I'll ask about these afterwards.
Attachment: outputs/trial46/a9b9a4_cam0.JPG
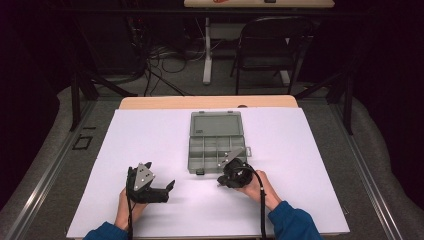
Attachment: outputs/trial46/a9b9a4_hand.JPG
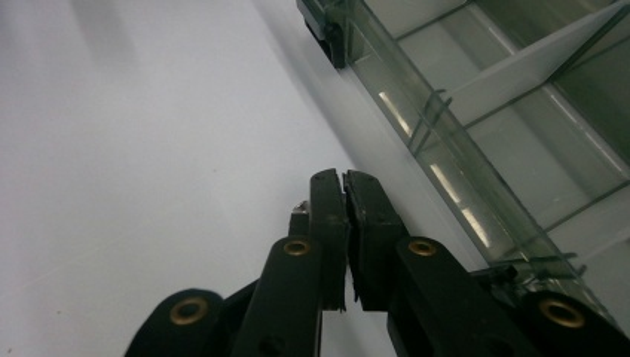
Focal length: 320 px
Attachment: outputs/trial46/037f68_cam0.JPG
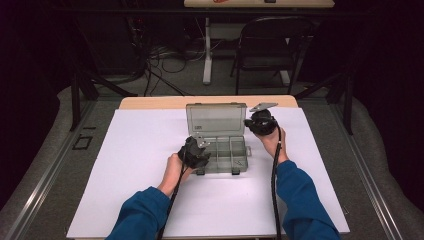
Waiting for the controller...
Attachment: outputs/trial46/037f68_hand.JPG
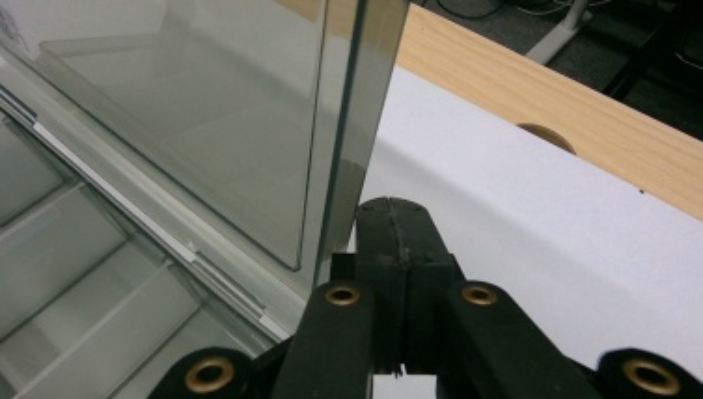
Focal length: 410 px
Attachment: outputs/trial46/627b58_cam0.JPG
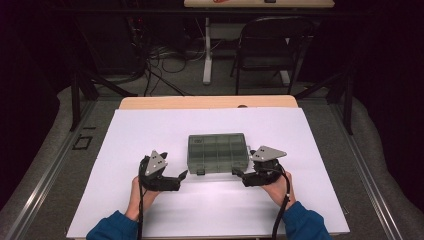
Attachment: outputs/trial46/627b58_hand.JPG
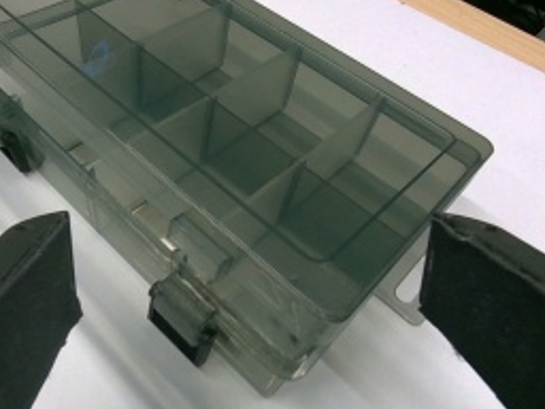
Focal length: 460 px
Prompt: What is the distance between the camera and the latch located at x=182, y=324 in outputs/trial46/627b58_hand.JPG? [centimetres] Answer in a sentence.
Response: It's 14.8 cm away.

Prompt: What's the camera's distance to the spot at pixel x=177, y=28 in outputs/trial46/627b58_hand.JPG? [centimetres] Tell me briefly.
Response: Roughly 22.7 cm from the viewpoint.

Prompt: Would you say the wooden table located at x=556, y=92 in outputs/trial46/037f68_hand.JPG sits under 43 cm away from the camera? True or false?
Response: true

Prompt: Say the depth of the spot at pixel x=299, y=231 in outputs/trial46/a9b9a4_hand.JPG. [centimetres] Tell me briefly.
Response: Estimated at 8.3 cm.

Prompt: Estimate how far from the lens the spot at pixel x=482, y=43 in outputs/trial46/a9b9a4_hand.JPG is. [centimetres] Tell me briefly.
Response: Close to 13.7 cm.

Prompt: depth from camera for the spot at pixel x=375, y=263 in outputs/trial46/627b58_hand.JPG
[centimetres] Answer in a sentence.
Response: I'd estimate 18.0 cm.

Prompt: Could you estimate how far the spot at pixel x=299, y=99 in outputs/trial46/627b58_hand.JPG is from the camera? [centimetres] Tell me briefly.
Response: 25.3 cm or so.

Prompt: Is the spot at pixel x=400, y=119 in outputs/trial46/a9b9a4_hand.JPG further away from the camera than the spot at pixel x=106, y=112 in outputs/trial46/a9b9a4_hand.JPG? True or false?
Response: false

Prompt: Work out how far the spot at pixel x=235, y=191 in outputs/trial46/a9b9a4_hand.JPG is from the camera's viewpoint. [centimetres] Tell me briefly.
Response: 12.8 cm or so.

